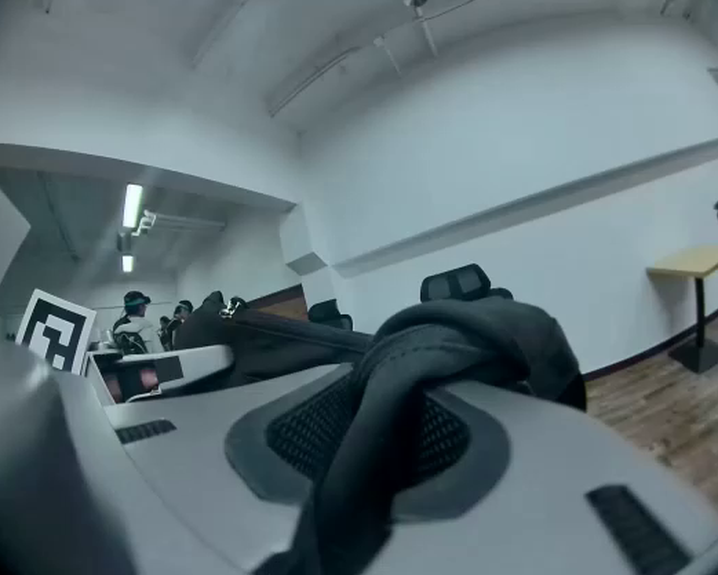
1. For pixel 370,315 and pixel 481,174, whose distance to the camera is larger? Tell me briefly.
Probably pixel 370,315.
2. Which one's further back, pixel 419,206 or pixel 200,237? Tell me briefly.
pixel 200,237
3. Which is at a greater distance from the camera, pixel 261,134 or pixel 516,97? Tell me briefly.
Farther: pixel 261,134
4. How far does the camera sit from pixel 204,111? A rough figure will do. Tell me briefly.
Depth: 1.1m.
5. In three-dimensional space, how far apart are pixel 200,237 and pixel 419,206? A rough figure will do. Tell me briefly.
Estimated: 4.4m.
